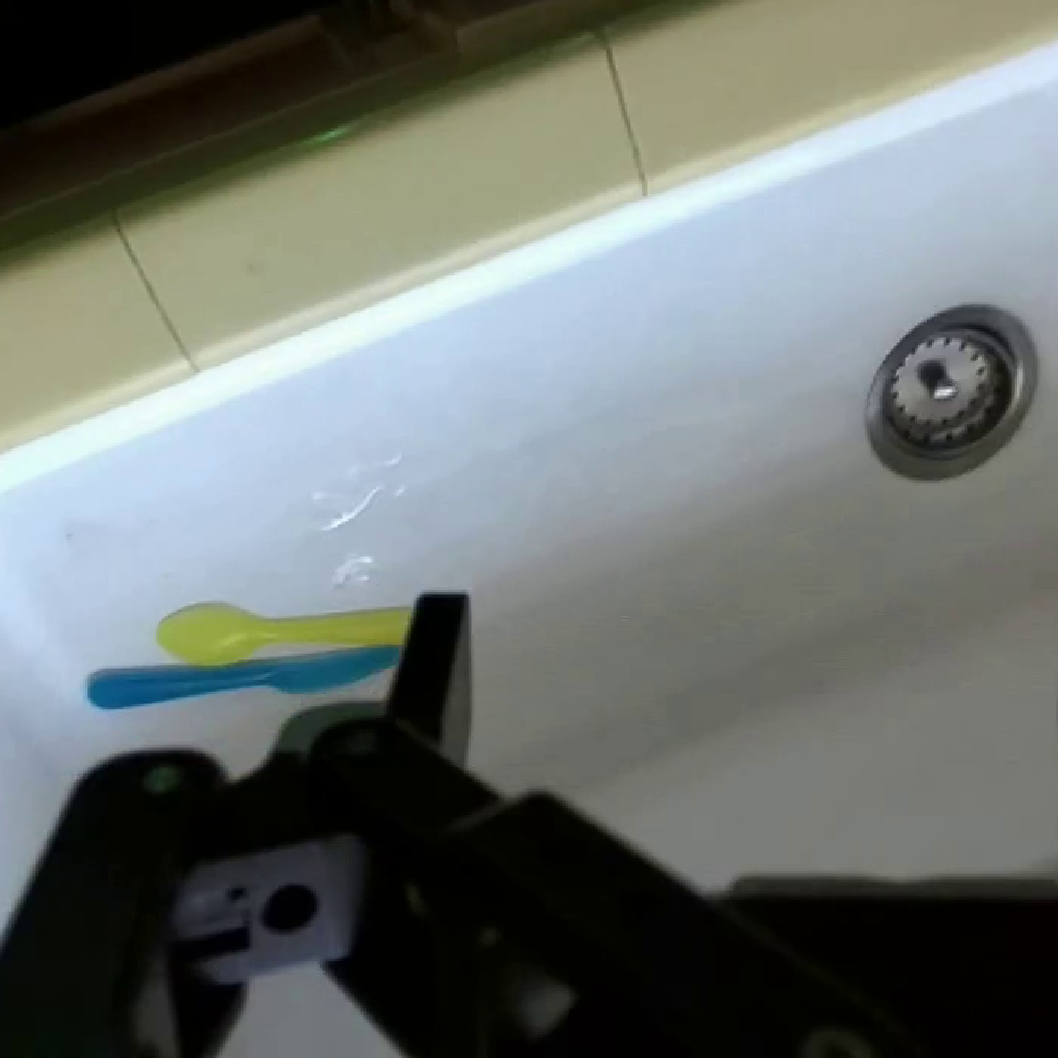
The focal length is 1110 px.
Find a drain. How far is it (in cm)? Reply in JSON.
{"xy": [952, 384], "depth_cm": 64.9}
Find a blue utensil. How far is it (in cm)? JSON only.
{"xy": [123, 688], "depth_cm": 59.7}
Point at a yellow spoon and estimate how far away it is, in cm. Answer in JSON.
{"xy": [211, 635], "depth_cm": 60.0}
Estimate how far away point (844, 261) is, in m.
0.591
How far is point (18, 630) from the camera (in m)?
0.565
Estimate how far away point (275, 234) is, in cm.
33.0
